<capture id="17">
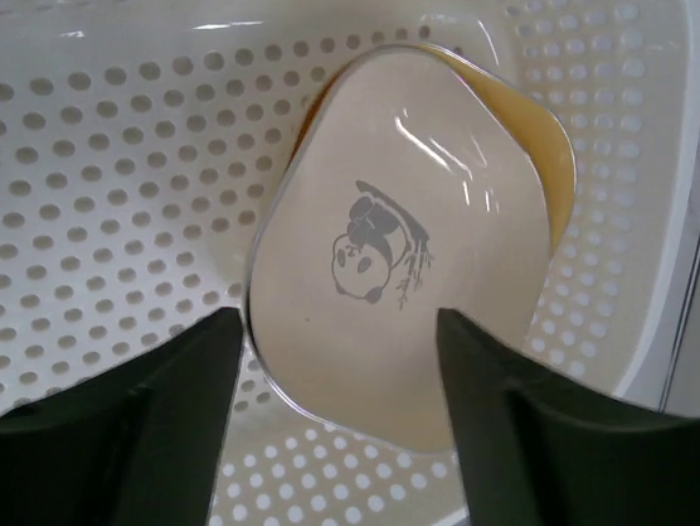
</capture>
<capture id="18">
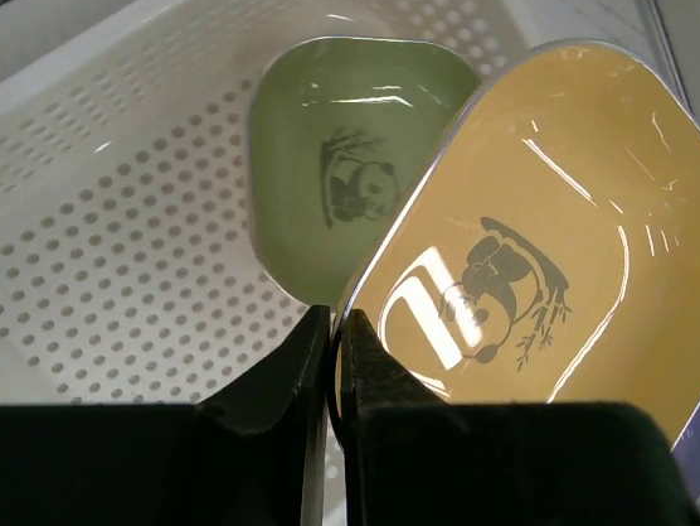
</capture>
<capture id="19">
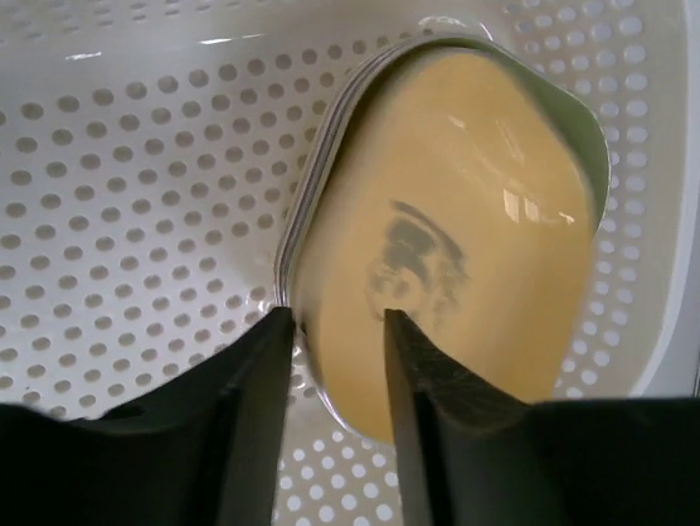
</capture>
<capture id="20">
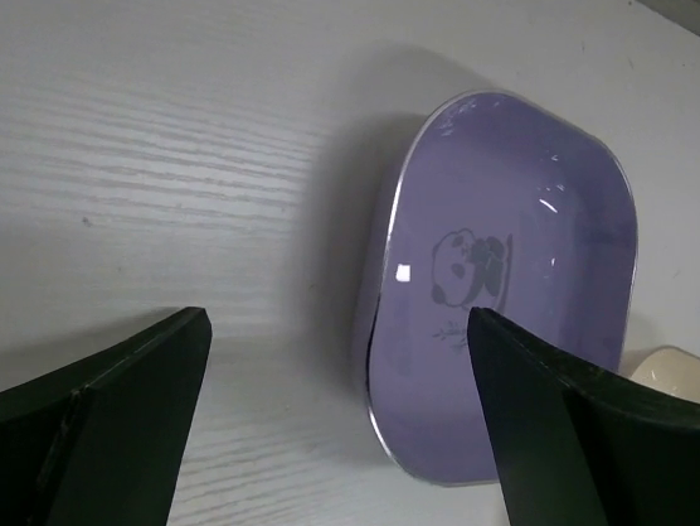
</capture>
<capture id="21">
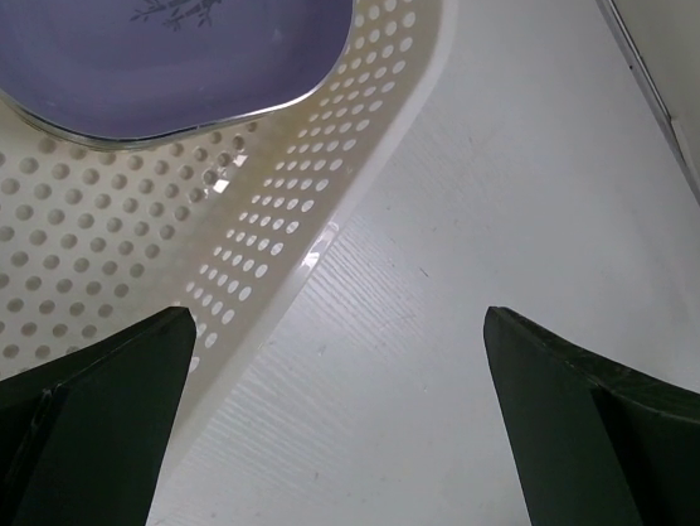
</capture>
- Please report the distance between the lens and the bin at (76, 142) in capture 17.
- It's about 7.0 in away.
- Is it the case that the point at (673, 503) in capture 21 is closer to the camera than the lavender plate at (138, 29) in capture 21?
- Yep.
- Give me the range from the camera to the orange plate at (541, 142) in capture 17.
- Looks like 8.6 in.
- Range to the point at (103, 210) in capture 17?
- Looks like 7.4 in.
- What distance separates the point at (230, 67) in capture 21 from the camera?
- Its depth is about 8.0 in.
